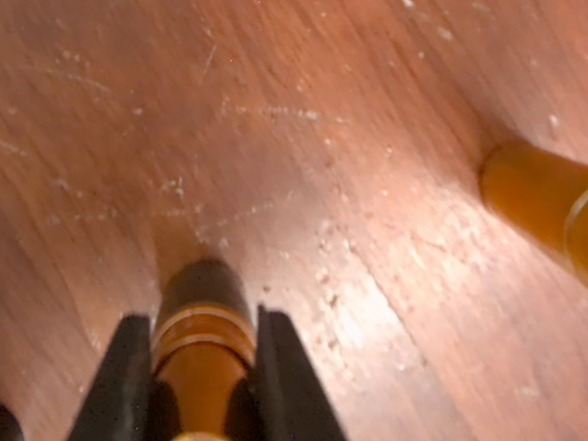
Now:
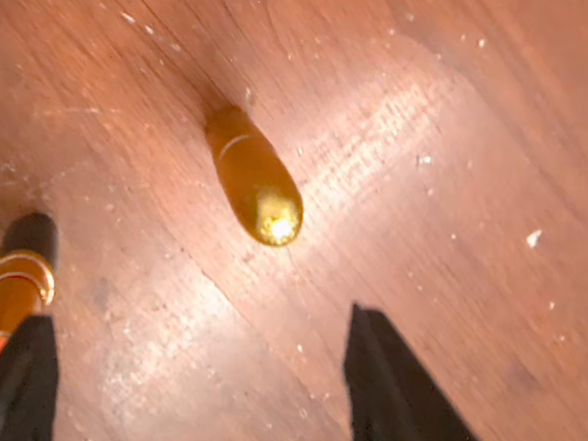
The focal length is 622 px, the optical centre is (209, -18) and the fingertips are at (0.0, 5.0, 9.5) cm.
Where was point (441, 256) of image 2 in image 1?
out of view
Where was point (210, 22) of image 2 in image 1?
[501, 3]
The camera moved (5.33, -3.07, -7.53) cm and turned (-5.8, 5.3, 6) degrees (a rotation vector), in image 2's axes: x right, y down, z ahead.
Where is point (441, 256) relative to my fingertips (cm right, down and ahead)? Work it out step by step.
Match in image 1: out of view, so can't triangulate
Depth by eye ≈ 24.4 cm
Right of the camera ≈ 9.1 cm
Down from the camera ≈ 10.1 cm
From the fingertips = (right, down, depth) - fingertips = (9.1, 10.1, 24.4) - (0.0, 5.0, 9.5) = (9.1, 5.1, 14.9) cm
Would the fingertips close on that exact spot? no
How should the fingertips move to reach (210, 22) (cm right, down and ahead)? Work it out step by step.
Match in image 1: (501, 3)
Lens distortion: small
Corrected for the turn = (501, 3) rotated by (5.8, -5.3, -6) degrees = (432, -86)
Parallax in x = 432 - 210 = 222 px
Pixels from centre = 432 - 209 = 223 px
Depth = (focal length × move right - pixels from centre × move ahead) / parallax = (622 × 5.33 - 223 × (-7.53)) / 222 = (3315.26 - (-1679.19)) / 222 = 4994.45 / 222 = 22.5 cm
Right of the camera = (x - centre x) × depth / focal length = (210 - 209) × 22.5 / 622 = 0.0 cm
Down from the camera = (y - centre y) × depth / focal length = (22 - (-18)) × 22.5 / 622 = 1.4 cm
From the fingertips = (right, down, depth) - fingertips = (0.0, 1.4, 22.5) - (0.0, 5.0, 9.5) = (0.0, -3.6, 13.0) cm
Would the fingertips close on that exact spot? no
